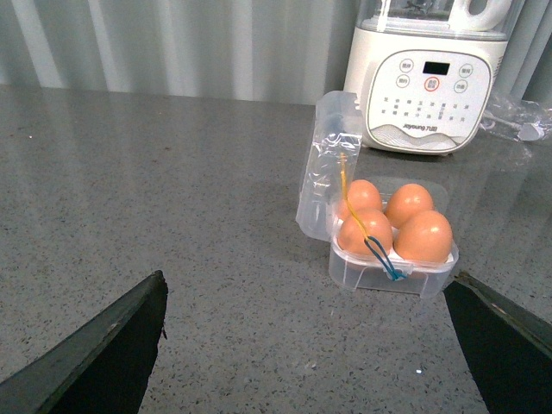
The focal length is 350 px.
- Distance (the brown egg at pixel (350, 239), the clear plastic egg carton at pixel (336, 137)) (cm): 8.4
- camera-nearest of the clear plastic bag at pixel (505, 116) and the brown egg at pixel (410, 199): brown egg
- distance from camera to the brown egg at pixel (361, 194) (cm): 30.4
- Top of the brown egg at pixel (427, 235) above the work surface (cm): 6.4
